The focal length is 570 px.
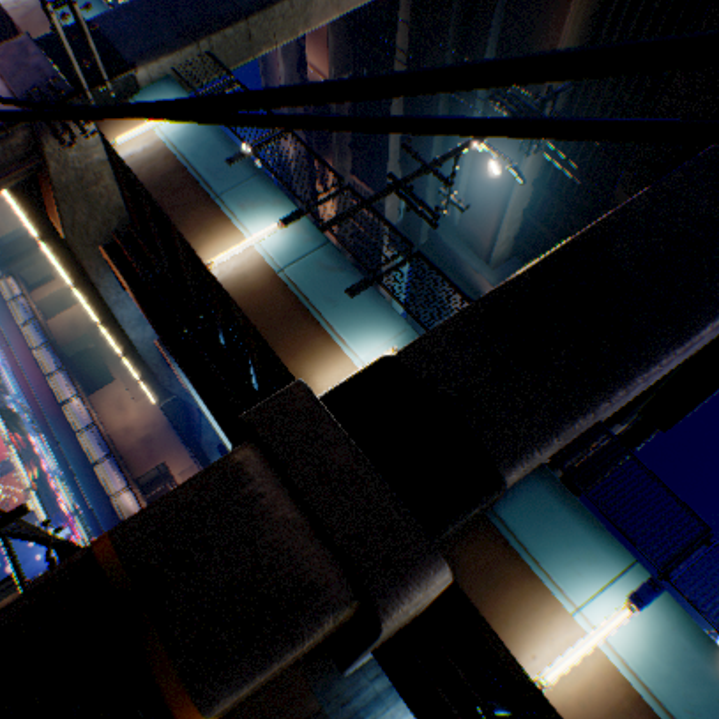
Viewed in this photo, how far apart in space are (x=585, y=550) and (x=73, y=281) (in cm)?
1779

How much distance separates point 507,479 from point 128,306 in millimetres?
15287

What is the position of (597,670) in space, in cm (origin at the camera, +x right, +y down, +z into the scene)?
(350, 465, 853)

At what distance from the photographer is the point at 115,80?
36.0ft

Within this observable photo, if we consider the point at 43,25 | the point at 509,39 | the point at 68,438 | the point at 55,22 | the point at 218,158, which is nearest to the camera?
the point at 55,22

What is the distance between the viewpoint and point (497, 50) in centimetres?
2285

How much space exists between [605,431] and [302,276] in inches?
259

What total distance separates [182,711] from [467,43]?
2414 centimetres

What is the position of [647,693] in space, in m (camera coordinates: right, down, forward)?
(4.13, 4.87, 8.38)

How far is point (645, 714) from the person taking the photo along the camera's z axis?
325 inches

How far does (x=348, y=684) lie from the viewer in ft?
52.1

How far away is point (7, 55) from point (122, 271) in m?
6.31

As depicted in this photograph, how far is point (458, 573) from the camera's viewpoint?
9.18 metres

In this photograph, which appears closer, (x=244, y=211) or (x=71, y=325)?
(x=244, y=211)

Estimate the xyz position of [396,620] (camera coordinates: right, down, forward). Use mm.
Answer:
(533, 3989, 8443)

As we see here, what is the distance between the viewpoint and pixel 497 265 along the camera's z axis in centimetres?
3122

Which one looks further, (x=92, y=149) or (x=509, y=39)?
(x=509, y=39)

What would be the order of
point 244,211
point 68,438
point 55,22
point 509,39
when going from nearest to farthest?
1. point 55,22
2. point 244,211
3. point 509,39
4. point 68,438

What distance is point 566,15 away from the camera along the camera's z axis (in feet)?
65.3

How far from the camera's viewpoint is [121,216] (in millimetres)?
16910

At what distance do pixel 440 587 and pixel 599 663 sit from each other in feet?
8.30

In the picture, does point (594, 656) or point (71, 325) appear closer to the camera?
point (594, 656)

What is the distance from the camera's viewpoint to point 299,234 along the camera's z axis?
42.1ft
